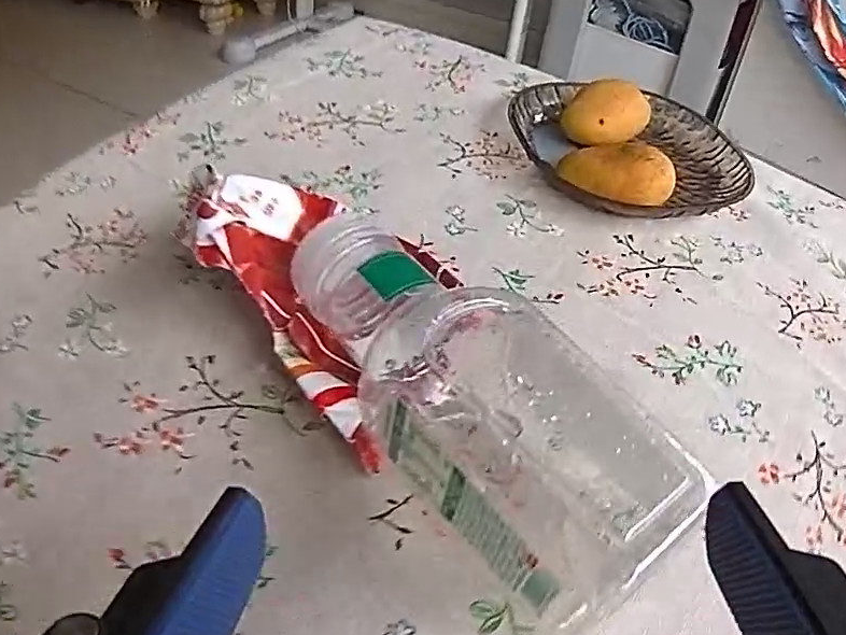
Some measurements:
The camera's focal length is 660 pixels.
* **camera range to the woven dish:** 39.1 centimetres
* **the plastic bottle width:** 6.5 centimetres
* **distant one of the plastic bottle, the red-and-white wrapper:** The red-and-white wrapper
